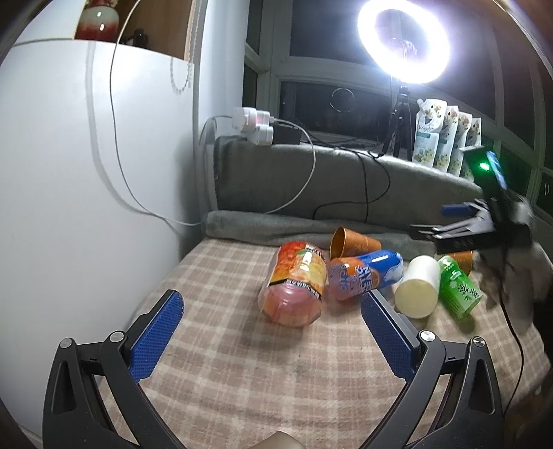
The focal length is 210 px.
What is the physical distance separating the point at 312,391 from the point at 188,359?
14.5 centimetres

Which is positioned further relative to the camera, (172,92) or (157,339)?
(172,92)

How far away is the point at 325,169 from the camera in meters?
0.400

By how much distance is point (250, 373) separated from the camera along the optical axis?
196mm

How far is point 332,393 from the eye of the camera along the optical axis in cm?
17.3

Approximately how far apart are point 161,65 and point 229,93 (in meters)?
0.308

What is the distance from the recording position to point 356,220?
432 mm

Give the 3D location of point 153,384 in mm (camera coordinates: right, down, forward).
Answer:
(-132, 171, 161)

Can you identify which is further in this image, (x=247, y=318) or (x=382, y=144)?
(x=382, y=144)

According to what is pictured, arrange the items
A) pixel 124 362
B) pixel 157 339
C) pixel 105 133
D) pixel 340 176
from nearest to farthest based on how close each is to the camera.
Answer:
pixel 124 362, pixel 157 339, pixel 105 133, pixel 340 176

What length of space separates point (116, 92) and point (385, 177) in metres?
0.492

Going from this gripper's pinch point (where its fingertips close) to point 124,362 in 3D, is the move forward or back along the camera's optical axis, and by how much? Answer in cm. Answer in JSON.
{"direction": "back", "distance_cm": 8.1}

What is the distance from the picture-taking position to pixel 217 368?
19.7 centimetres

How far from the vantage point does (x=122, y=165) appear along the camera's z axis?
0.809 ft

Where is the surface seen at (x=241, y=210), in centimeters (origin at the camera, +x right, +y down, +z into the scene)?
(-7.1, -4.3, 47.8)

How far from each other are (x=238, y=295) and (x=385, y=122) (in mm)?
1172

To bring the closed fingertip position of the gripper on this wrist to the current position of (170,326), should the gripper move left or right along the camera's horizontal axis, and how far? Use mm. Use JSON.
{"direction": "left", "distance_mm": 49}

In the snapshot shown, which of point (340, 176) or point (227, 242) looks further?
point (227, 242)

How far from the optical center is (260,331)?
0.250m

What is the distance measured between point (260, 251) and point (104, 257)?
0.928 ft

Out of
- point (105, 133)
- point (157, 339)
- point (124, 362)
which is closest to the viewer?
point (124, 362)

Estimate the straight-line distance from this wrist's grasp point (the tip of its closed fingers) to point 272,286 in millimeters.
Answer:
105

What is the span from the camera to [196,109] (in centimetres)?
39.7

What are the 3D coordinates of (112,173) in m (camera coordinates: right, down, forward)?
(-0.227, -0.079, 0.231)

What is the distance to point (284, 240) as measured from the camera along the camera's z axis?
1.392ft

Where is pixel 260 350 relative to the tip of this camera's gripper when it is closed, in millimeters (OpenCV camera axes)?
(-14, 109, 93)

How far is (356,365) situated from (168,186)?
1.409 ft
